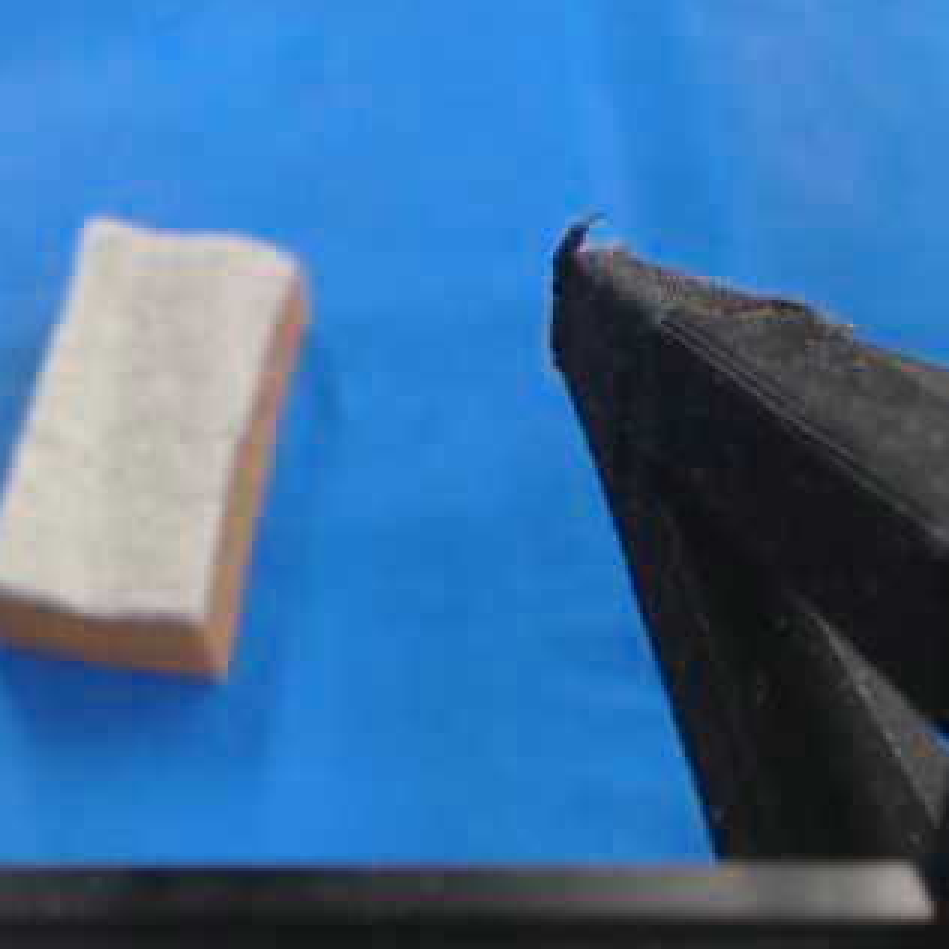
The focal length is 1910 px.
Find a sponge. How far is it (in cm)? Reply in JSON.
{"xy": [145, 442], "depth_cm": 44.9}
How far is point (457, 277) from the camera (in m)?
0.503
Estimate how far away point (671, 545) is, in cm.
13.8
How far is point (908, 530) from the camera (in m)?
0.095
